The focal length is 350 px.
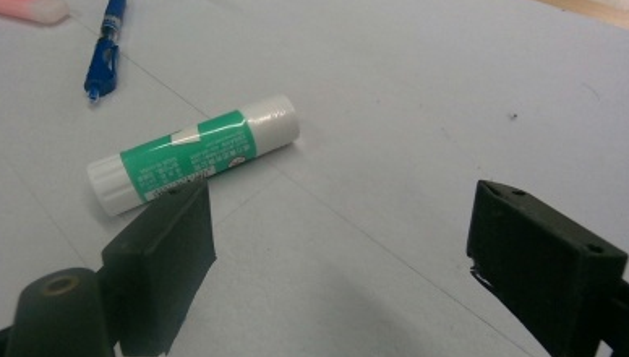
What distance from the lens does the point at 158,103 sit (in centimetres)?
21.1

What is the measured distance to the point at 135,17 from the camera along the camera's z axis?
0.898ft

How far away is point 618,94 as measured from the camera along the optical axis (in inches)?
9.22

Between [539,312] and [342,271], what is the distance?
84 mm

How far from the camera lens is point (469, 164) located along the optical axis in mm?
190

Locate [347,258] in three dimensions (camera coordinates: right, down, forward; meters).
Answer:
(0.014, 0.035, 0.152)

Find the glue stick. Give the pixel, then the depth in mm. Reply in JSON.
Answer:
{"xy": [195, 151], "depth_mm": 157}

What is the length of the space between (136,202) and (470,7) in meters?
0.304

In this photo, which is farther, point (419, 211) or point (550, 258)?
point (419, 211)

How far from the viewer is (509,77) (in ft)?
0.791

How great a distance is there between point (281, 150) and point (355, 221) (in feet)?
0.188

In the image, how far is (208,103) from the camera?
8.37 inches

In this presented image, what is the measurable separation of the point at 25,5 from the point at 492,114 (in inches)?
13.21

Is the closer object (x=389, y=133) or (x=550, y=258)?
(x=550, y=258)

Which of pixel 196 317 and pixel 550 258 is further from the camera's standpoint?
pixel 196 317

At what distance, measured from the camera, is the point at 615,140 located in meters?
0.207

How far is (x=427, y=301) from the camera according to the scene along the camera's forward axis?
142 millimetres

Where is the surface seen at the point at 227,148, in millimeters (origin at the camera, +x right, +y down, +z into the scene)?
(-40, -14, 164)
